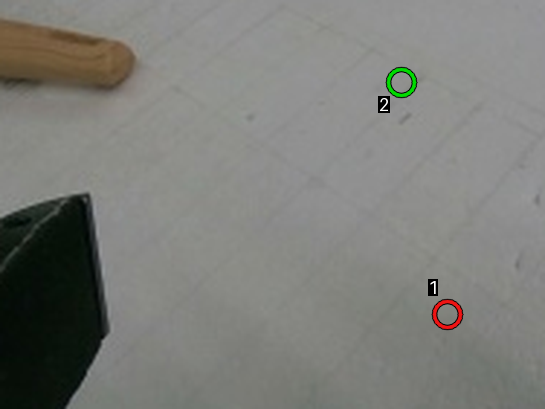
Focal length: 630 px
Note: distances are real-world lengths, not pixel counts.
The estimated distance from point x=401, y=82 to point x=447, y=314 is 7.2 centimeters.
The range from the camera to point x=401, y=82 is 17.8 centimeters.
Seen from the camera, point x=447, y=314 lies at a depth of 13.6 centimeters.
